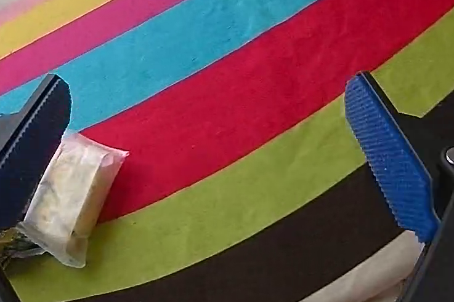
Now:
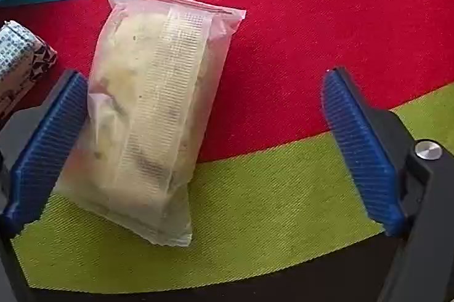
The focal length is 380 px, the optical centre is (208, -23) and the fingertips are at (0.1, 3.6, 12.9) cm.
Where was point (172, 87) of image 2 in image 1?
[80, 188]
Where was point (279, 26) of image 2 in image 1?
[157, 132]
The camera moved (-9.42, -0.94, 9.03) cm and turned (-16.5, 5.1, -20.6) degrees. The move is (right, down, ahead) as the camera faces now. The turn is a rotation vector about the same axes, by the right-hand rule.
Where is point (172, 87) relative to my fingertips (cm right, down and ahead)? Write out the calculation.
Match in image 1: (80, 188)
Lens distortion: too large to triangulate
Estimated depth ≈ 10.6 cm
Right of the camera = (x − centre x) × depth / focal length = (172 − 208) × 10.6 / 380 = -1.0 cm
Down from the camera = (y − centre y) × depth / focal length = (87 − (-23)) × 10.6 / 380 = 3.1 cm
From the fingertips = (right, down, depth) − fingertips = (-1.0, 3.1, 10.6) − (0.1, 3.6, 12.9) = (-1.1, -0.5, -2.3) cm
Between the fingers? maybe
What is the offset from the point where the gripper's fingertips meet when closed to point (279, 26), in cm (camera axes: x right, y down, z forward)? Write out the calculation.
Match in image 1: (157, 132)
Lens distortion: large, but it mostly cancels out here
Corrected for the turn = (157, 132) rotated by (16.5, -5.1, 20.6) degrees = (96, -13)
Disparity in x = 96 − 279 = -183 px
Pixels from centre = 96 − 208 = -112 px
Depth = (focal length × move right − pixels from centre × move ahead) / disparity = (380 × (-9.42) − (-112) × 9.03) / (-183) = (-3579.6 − (-1011.36)) / (-183) = -2568.24 / (-183) = 14.0 cm
Right of the camera = (x − centre x) × depth / focal length = (279 − 208) × 14.0 / 380 = 2.6 cm
Down from the camera = (y − centre y) × depth / focal length = (26 − (-23)) × 14.0 / 380 = 1.8 cm
From the fingertips = (right, down, depth) − fingertips = (2.6, 1.8, 14.0) − (0.1, 3.6, 12.9) = (2.5, -1.8, 1.1) cm
Between the fingers? maybe
